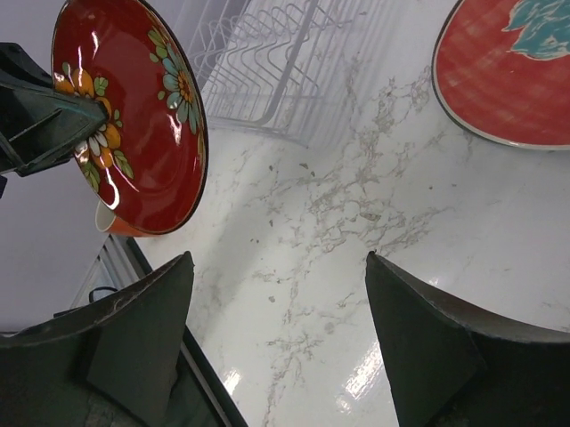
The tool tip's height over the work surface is 242 millimetres.
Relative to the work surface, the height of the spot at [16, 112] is 307 millimetres.
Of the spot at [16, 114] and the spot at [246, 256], the spot at [246, 256] is lower.
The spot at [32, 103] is 302 millimetres above the work surface.
